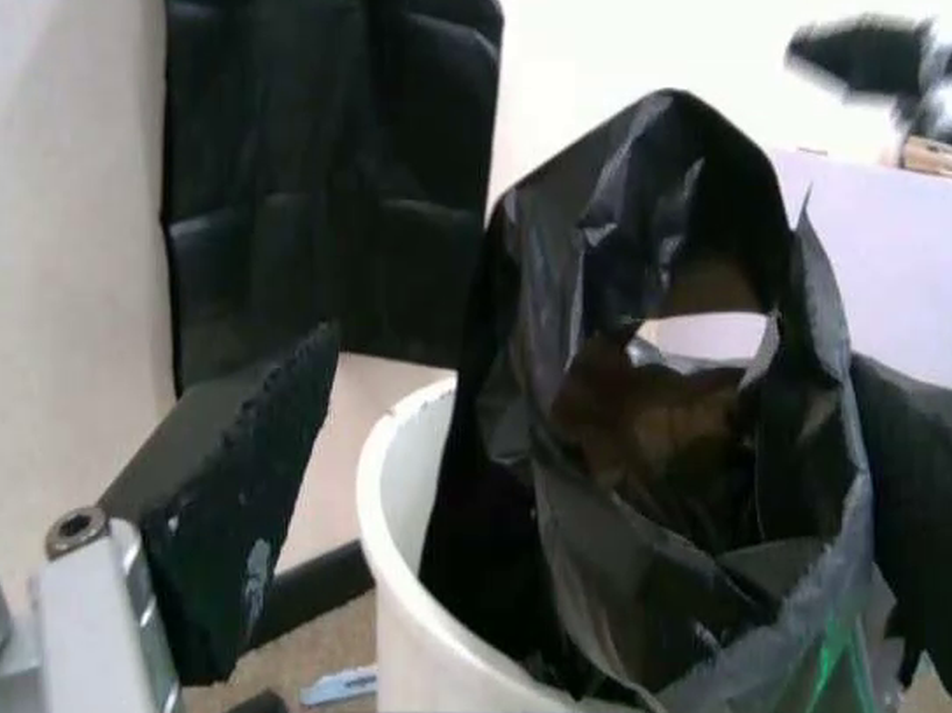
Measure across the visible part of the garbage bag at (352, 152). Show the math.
Actual size ≈ 25.7 cm
Opposite edges: (165, 154), (489, 152)
Size in the image = sqrt((489 - 165)^2 + (154 - 152)^2) = 324 px
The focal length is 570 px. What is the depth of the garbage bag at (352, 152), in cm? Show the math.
Distance = focal length * actual size / size in the image = 570 * 25.7 / 324 = 45.2 cm
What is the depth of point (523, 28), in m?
0.620
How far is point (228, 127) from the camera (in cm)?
36.9
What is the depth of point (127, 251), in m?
0.400
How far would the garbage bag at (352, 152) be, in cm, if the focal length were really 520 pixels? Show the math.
Distance = focal length * actual size / size in the image = 520 * 25.7 / 324 = 41.2 cm
